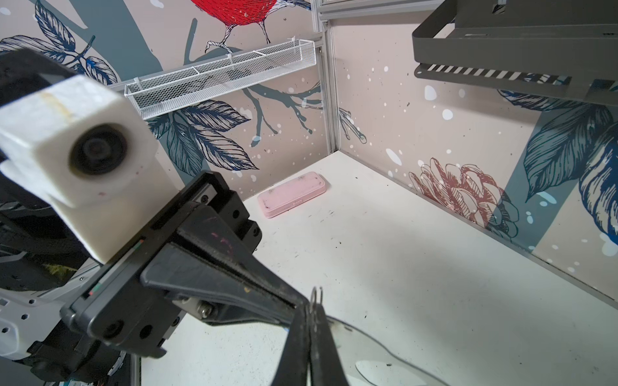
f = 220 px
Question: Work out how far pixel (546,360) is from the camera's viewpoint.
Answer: The camera is 12.9 inches from pixel (546,360).

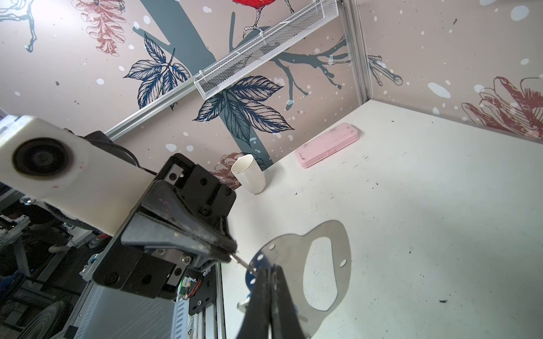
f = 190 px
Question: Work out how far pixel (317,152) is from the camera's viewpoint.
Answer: The camera is 24.2 inches from pixel (317,152).

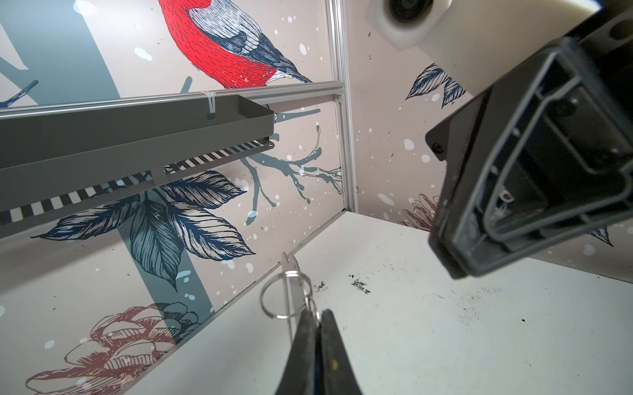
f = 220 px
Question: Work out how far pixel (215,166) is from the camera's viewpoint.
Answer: The camera is 13.3 inches from pixel (215,166).

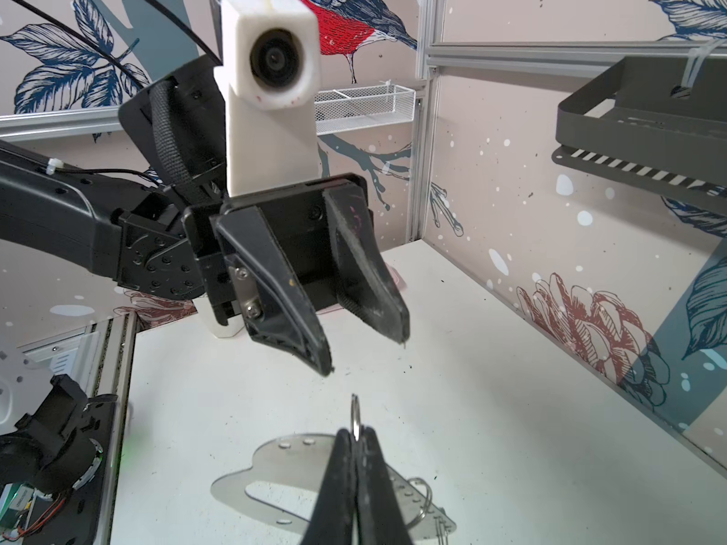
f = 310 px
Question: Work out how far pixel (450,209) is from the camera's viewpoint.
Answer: The camera is 31.0 inches from pixel (450,209).

